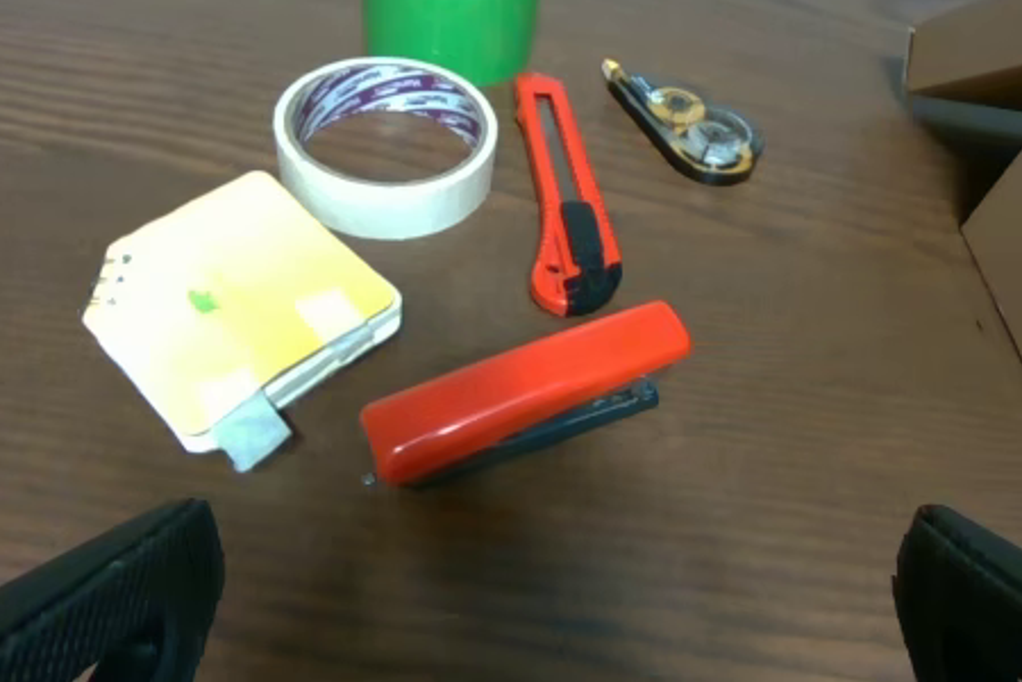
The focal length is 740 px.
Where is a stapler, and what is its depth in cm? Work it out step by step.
Location: (546, 392)
Edges: (374, 454), (690, 339)
Span in pixels = sqrt((690 - 374)**2 + (454 - 339)**2) = 336 px
Real span ~ 10.9 cm
Depth = focal length * real span / span in pixels = 740 * 10.9 / 336 = 24.0 cm
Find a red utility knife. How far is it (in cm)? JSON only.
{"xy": [577, 260], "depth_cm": 28.4}
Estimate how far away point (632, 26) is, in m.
0.43
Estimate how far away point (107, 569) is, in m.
0.07
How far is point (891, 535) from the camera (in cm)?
25.2
